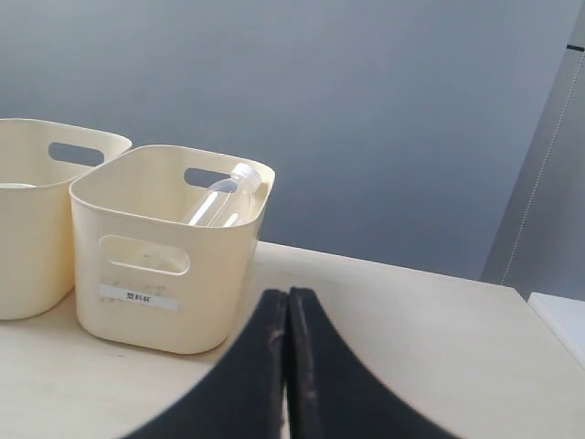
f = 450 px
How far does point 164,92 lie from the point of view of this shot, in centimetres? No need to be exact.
98 cm
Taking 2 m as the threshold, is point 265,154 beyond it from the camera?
nope
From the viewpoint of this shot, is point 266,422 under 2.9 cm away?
nope
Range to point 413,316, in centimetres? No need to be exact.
59 cm
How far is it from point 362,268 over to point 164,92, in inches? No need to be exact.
23 in
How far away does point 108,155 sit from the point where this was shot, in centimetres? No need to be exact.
62 cm
